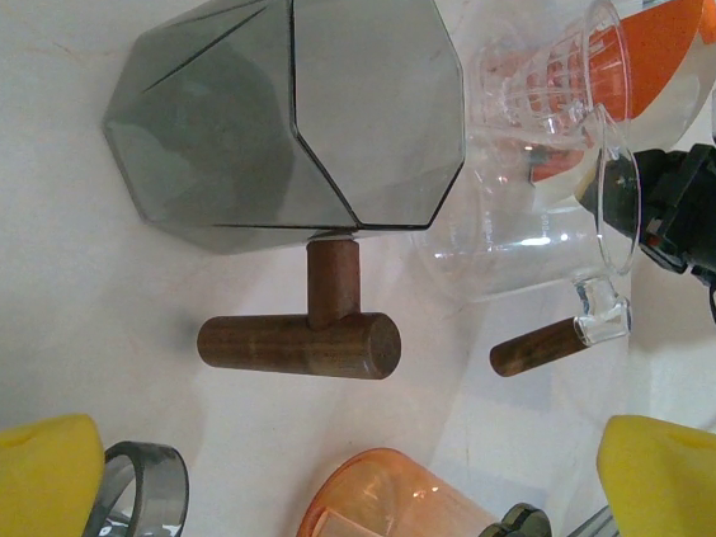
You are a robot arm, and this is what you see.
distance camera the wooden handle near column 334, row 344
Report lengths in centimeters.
Approximately 14.6 centimeters
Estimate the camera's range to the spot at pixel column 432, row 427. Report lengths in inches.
Approximately 13.2 inches
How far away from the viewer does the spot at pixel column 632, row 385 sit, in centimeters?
Approximately 71.6 centimeters
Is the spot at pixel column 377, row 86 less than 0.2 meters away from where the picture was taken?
Yes
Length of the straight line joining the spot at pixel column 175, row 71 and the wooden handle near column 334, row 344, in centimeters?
Approximately 9.2 centimeters
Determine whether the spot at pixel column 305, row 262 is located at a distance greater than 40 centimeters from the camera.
No
